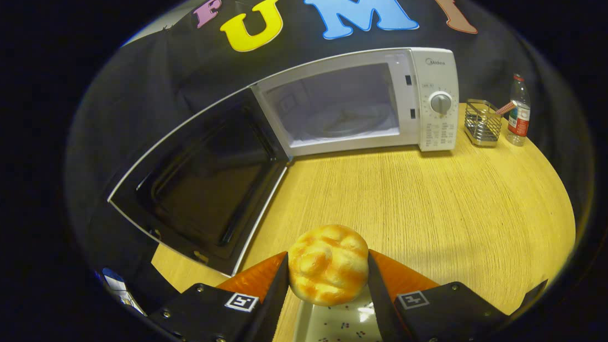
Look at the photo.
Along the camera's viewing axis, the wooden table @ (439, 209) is 0.22 meters out.
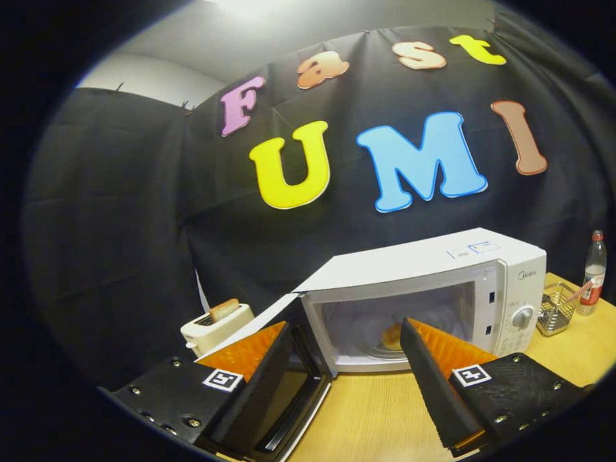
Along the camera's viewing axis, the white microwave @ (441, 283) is 0.24 meters out.
